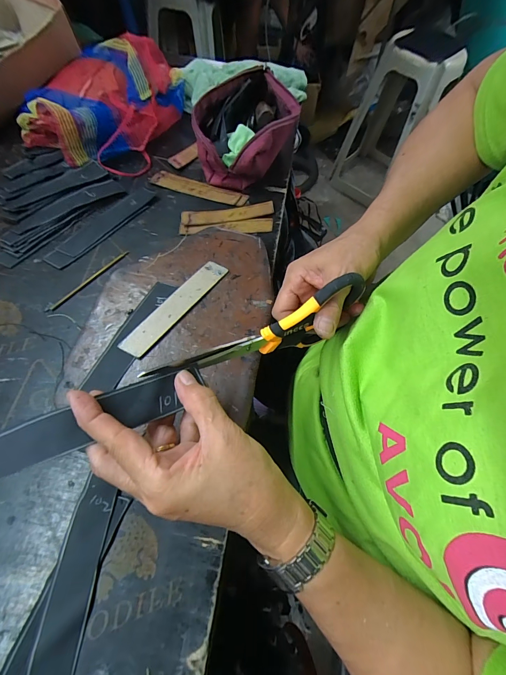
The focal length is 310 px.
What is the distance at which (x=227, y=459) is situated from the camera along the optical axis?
18.9cm

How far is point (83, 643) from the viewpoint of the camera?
0.211 metres

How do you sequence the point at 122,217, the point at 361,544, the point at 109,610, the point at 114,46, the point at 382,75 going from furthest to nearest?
1. the point at 382,75
2. the point at 114,46
3. the point at 122,217
4. the point at 361,544
5. the point at 109,610

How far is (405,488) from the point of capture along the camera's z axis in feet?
0.606

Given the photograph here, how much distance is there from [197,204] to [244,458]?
13.48 inches

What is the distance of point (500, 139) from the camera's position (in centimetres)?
25.4

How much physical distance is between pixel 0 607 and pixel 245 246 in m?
0.367

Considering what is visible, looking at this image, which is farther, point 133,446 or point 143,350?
point 143,350

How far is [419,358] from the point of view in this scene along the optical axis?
21.3 cm

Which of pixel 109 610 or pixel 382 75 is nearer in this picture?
pixel 109 610

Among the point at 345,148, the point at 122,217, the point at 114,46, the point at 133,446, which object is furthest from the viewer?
the point at 345,148

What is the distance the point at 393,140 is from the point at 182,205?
5.296ft

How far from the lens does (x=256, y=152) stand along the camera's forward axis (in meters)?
0.391

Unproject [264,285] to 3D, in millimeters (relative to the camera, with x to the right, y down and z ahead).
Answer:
(12, -56, 335)

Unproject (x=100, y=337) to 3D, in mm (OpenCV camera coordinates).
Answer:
(-146, 0, 298)

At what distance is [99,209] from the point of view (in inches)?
15.73

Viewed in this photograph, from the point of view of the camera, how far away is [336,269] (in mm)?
257

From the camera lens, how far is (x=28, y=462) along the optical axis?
18.6 centimetres

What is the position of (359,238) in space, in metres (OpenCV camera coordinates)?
(0.091, -0.085, 0.267)

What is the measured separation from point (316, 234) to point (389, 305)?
542 mm

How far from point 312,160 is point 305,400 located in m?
1.542

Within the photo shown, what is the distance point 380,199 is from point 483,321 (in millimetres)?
166

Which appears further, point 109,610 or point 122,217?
point 122,217
